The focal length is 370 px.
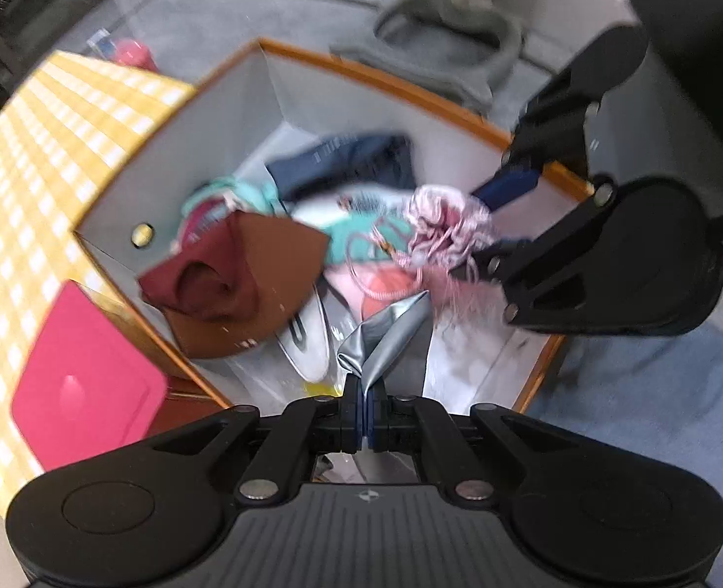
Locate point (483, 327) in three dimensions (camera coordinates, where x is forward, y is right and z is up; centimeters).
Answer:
(24.4, 8.4, -2.3)

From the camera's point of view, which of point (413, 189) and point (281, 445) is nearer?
point (281, 445)

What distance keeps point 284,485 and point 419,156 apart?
250 mm

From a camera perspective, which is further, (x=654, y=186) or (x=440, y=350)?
(x=440, y=350)

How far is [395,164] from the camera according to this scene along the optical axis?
0.258 metres

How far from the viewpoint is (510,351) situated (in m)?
0.238

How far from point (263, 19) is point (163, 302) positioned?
1343 millimetres

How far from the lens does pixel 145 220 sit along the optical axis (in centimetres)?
25.1

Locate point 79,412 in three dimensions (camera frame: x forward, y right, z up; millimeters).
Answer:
(141, -147, -61)

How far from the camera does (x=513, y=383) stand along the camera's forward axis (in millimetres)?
231

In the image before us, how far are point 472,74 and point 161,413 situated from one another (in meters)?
0.910

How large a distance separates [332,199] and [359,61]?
0.803m

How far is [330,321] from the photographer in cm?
24.5

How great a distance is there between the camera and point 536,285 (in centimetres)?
12.9

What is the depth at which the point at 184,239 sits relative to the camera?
25.8cm

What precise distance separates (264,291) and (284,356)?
0.044 m

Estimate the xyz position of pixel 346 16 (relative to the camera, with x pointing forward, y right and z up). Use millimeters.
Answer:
(1001, -58, 959)

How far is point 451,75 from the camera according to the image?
746mm

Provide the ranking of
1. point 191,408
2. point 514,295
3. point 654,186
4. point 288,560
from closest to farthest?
point 288,560 < point 654,186 < point 514,295 < point 191,408

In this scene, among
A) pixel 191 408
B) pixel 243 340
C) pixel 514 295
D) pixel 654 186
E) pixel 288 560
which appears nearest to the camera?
pixel 288 560

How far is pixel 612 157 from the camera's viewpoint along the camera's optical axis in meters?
0.091

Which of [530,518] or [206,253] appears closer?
[530,518]

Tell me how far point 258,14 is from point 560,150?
144.4 centimetres
